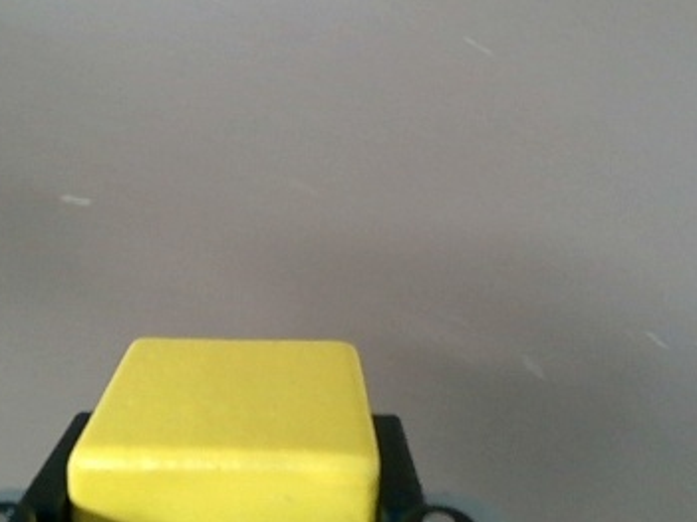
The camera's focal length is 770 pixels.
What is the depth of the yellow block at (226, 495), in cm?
12.3
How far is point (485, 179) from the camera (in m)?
0.338
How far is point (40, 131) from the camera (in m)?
0.357
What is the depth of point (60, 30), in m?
0.349
